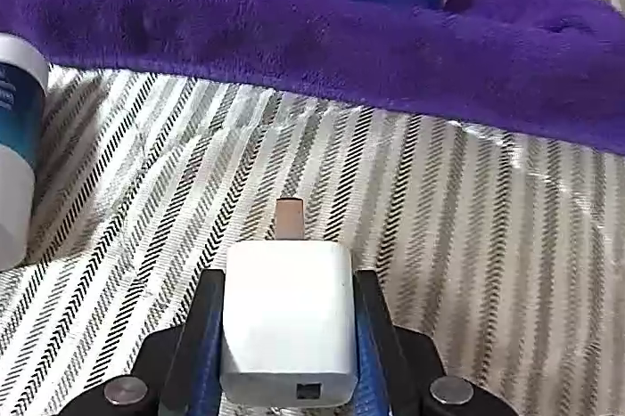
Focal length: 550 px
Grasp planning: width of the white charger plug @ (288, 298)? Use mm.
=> My estimate is 25 mm.
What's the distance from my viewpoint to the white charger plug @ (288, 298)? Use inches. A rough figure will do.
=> Its depth is about 4 in.
